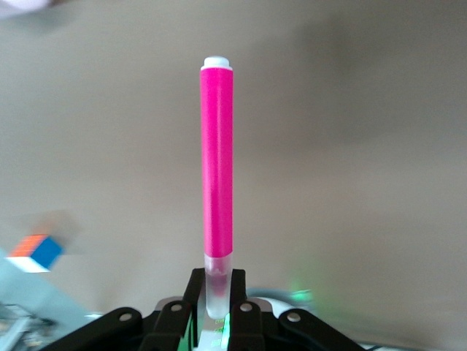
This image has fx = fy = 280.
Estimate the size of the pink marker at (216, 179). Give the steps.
Physical span ~ 12.7 cm
Edges: (216, 56), (216, 318)
Span in pixels = 318 - 56 = 262 px
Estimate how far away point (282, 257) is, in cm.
50.5
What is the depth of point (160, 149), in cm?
38.9
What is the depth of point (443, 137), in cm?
29.5
